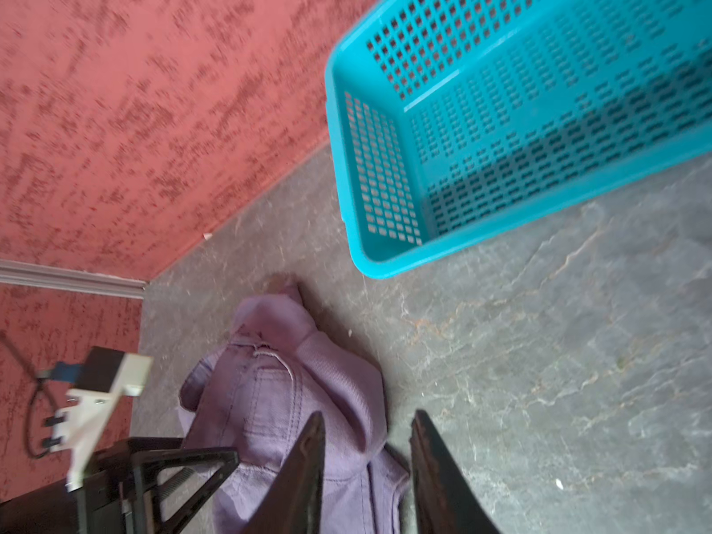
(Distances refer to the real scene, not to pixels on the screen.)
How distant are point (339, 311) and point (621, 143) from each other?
322 mm

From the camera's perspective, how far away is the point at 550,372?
0.801ft

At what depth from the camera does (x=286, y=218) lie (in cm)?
50.2

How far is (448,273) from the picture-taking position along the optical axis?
312mm

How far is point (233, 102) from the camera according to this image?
0.42m

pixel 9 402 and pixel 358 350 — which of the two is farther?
pixel 9 402

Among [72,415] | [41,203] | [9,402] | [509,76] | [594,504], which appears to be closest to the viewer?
[594,504]

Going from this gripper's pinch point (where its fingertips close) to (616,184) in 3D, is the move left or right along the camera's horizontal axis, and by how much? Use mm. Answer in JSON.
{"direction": "right", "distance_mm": 143}

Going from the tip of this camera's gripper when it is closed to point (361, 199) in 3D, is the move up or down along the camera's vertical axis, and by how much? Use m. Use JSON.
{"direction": "up", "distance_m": 0.108}

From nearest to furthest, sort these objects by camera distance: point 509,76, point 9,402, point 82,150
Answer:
point 509,76 → point 82,150 → point 9,402

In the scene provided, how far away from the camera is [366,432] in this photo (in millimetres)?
291

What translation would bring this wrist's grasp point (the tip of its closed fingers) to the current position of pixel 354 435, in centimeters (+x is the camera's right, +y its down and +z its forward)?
(-0.2, 10.2, 19.4)

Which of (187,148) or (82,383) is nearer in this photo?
(82,383)

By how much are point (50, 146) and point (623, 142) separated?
0.68 meters

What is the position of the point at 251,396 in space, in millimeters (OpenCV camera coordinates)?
(-104, 121, 305)

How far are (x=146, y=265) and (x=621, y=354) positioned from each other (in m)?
0.93

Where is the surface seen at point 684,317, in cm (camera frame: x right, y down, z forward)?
(22.8, 3.3, 20.3)

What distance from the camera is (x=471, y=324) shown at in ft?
0.95

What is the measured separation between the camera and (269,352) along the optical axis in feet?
1.03

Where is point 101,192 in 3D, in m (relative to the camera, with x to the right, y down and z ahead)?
(-0.438, -0.121, 0.524)

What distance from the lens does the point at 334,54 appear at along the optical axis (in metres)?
0.33

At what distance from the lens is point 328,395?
307 millimetres

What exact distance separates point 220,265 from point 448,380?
485 millimetres

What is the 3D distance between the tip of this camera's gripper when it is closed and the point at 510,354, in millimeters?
218

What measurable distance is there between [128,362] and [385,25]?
38.8cm

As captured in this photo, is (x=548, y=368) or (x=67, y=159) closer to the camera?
(x=548, y=368)

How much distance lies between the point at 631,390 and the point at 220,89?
1.699ft
